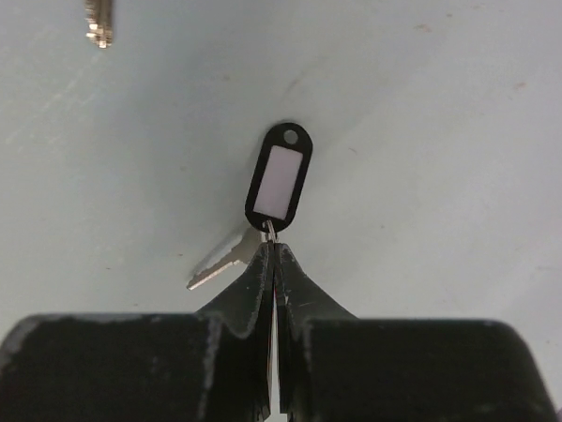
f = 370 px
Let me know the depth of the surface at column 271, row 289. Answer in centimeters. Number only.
10
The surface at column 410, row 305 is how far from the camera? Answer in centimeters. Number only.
25
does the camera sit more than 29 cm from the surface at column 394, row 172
no
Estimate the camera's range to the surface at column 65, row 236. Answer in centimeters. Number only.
15
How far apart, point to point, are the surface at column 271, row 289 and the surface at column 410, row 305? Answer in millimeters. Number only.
183
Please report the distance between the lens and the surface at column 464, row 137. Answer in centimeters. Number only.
20
